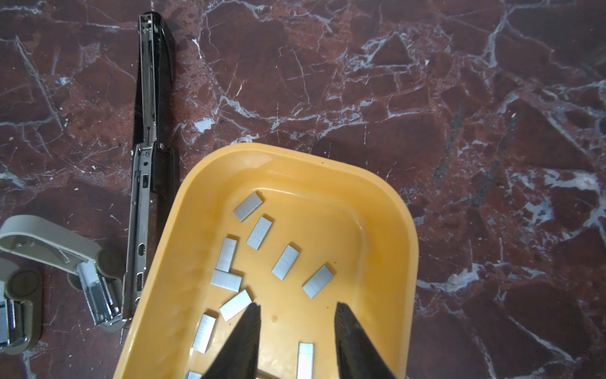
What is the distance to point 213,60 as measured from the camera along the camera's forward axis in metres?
0.242

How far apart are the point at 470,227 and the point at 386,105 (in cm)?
13.9

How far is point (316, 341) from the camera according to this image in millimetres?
182

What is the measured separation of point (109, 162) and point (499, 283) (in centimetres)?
39.3

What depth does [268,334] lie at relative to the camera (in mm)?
185

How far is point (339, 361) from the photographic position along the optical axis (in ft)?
0.287

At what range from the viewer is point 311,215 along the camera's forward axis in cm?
20.3

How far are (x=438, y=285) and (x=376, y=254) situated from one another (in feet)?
0.221

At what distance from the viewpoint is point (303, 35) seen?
0.808 feet

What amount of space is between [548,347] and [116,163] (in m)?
0.431

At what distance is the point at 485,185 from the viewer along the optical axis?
0.687 feet

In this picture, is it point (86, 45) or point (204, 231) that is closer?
point (204, 231)

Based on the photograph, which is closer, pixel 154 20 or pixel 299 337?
pixel 299 337

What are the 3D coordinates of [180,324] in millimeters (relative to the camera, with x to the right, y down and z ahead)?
(-95, 104, 177)

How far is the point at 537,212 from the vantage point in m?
0.203

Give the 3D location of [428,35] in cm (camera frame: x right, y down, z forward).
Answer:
(15.2, -16.6, 24.3)

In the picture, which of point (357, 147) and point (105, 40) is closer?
point (357, 147)

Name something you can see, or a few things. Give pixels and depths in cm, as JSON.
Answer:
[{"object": "yellow tray", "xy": [295, 154], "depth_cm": 15.2}, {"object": "black stapler", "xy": [150, 98], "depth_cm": 20.5}]
